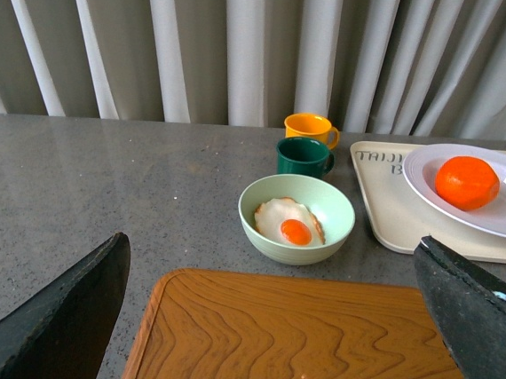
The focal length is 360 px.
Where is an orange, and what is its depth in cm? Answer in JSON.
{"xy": [467, 183], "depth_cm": 45.1}
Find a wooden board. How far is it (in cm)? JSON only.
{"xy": [213, 323], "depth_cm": 31.9}
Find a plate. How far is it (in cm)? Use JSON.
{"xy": [499, 218], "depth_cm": 46.4}
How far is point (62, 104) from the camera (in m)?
0.707
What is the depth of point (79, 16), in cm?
63.3
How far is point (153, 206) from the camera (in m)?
0.483
